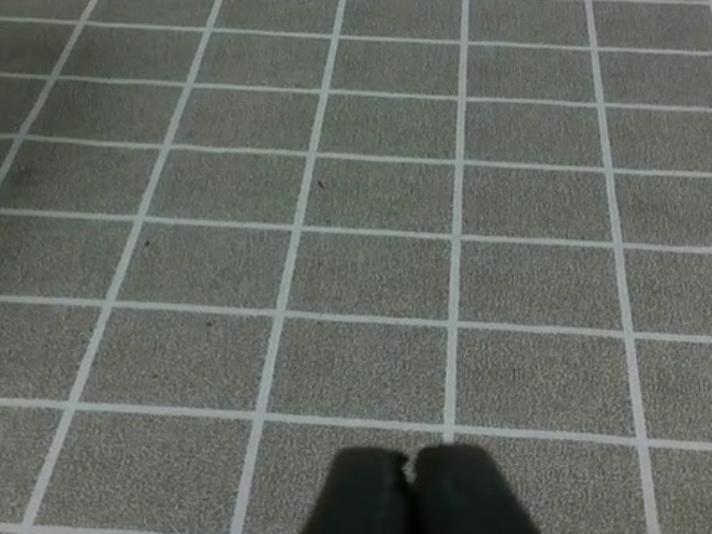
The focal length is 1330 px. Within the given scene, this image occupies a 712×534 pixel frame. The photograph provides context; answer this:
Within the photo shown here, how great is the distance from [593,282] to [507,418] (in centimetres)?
6.2

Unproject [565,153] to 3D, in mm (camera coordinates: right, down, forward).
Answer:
(69, -37, 435)

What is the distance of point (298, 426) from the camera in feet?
1.109

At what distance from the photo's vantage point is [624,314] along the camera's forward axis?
37.2 cm

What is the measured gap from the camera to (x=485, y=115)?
1.487ft

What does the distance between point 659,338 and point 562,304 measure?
0.028 m

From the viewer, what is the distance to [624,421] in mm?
340

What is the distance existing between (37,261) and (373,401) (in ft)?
0.371

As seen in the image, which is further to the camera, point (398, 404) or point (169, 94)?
point (169, 94)

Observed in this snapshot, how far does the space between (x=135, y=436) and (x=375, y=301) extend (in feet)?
0.260

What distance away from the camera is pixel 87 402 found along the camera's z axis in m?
0.345

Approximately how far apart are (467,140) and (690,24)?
0.122 meters

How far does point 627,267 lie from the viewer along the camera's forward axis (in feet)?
1.271

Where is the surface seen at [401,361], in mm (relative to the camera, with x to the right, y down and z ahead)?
(12, 25, 357)

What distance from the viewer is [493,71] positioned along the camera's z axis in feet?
1.565

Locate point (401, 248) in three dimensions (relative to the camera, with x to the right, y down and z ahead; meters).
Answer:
(0.014, -0.005, 0.395)

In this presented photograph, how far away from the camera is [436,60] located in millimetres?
483

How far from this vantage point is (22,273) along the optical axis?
0.386 m

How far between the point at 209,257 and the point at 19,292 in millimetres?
54
